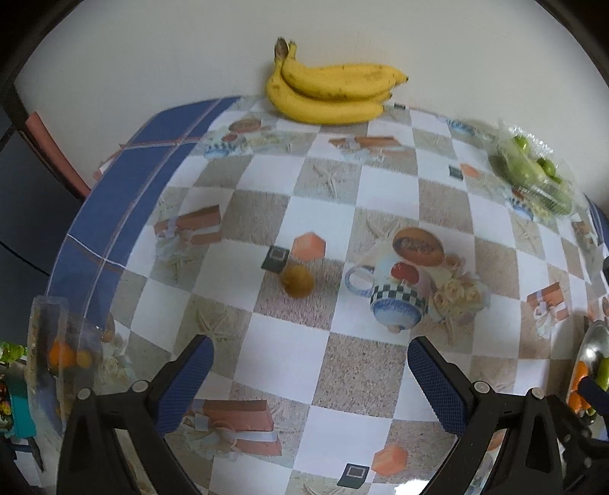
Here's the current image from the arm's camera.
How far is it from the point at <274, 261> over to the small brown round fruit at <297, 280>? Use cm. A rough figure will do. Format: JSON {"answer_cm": 4}
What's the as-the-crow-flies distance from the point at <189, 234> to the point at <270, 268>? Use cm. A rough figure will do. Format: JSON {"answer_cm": 10}
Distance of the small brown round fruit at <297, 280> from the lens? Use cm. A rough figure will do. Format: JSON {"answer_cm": 18}
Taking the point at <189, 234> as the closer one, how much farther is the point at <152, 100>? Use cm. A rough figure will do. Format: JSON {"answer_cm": 14}
